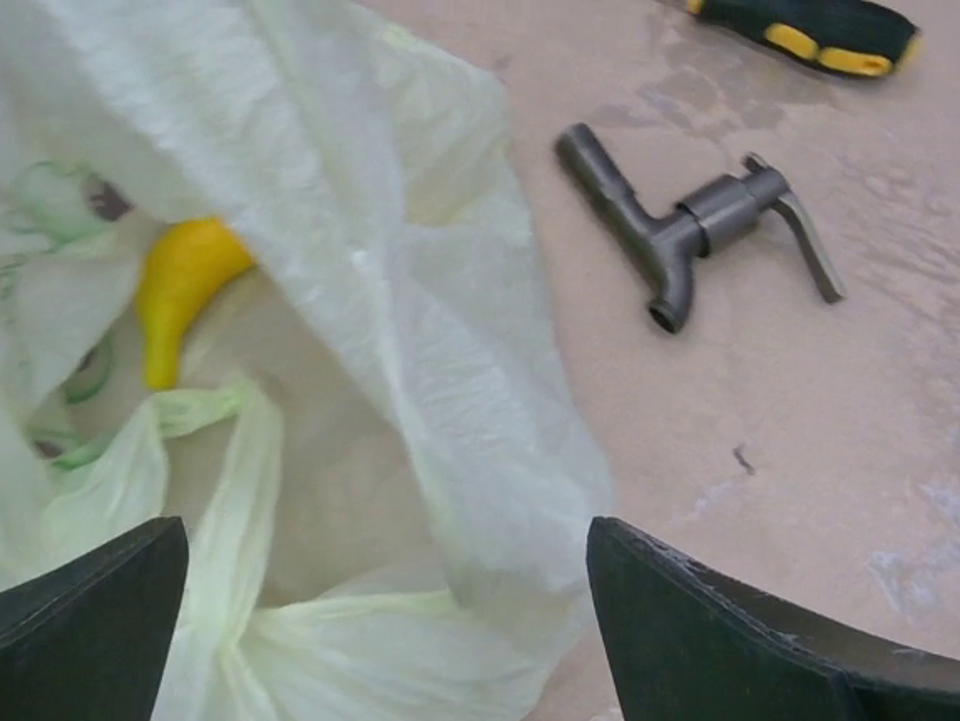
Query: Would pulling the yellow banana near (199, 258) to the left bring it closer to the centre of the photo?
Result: no
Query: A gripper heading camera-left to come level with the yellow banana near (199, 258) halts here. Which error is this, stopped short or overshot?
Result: stopped short
